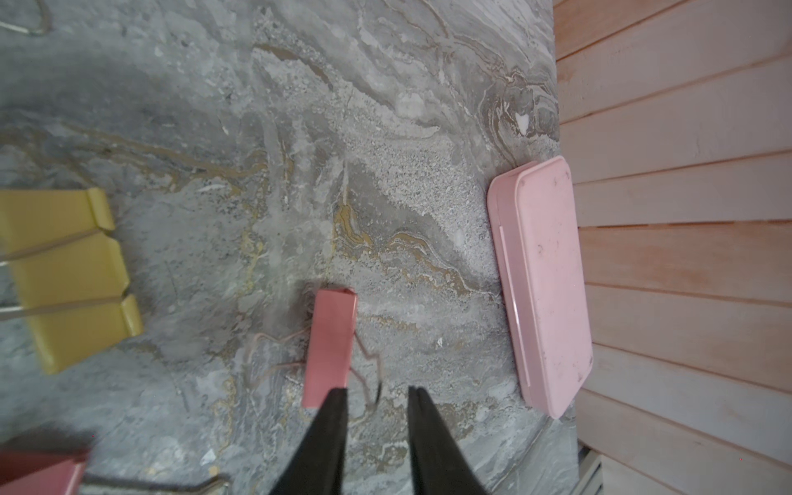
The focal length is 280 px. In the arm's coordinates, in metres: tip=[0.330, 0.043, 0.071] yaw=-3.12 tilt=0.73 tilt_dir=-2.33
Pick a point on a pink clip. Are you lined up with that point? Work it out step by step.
Pink clip: at (330, 342)
Where the gripper would land if lowered straight down: (328, 355)
Offset right in the picture ≈ 0.001 m
Offset up in the picture ≈ 0.005 m
Picture right, in the arm's axes = (cos(yaw), sin(yaw)) = (cos(-3.12), sin(-3.12)) = (-1.000, -0.022)
Picture up, in the arm's axes = (-sin(yaw), cos(yaw)) = (0.022, -1.000)
Move = offset right × picture right + offset up × picture up = 0.001 × (-1.000, -0.022) + 0.005 × (0.022, -1.000) = (-0.001, -0.005) m
New position = tip + move = (0.330, 0.043) + (-0.001, -0.005) = (0.329, 0.038) m
Distance to move = √((-0.001)² + (-0.005)²) = 0.005 m
Lined up (within 0.02 m)? 0.005 < 0.02, so yes
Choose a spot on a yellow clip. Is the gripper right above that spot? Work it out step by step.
Yellow clip: at (64, 274)
Where the gripper would land if lowered straight down: (328, 355)
Offset right in the picture ≈ -0.090 m
Offset up in the picture ≈ 0.040 m
Picture right, in the arm's axes = (cos(yaw), sin(yaw)) = (cos(-3.12), sin(-3.12)) = (-1.000, -0.022)
Picture up, in the arm's axes = (-sin(yaw), cos(yaw)) = (0.022, -1.000)
Move = offset right × picture right + offset up × picture up = -0.090 × (-1.000, -0.022) + 0.040 × (0.022, -1.000) = (0.091, -0.038) m
New position = tip + move = (0.330, 0.043) + (0.091, -0.038) = (0.421, 0.005) m
Distance to move = √(0.091² + (-0.038)²) = 0.099 m
Lined up (within 0.02 m)? 0.099 ≥ 0.02, so no
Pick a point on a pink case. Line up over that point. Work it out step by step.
Pink case: at (541, 283)
Where the gripper would land if lowered straight down: (328, 355)
Offset right in the picture ≈ 0.174 m
Offset up in the picture ≈ 0.026 m
Picture right, in the arm's axes = (cos(yaw), sin(yaw)) = (cos(-3.12), sin(-3.12)) = (-1.000, -0.022)
Picture up, in the arm's axes = (-sin(yaw), cos(yaw)) = (0.022, -1.000)
Move = offset right × picture right + offset up × picture up = 0.174 × (-1.000, -0.022) + 0.026 × (0.022, -1.000) = (-0.173, -0.030) m
New position = tip + move = (0.330, 0.043) + (-0.173, -0.030) = (0.157, 0.013) m
Distance to move = √((-0.173)² + (-0.030)²) = 0.176 m
Already lined up (within 0.02 m)? 0.176 ≥ 0.02, so no
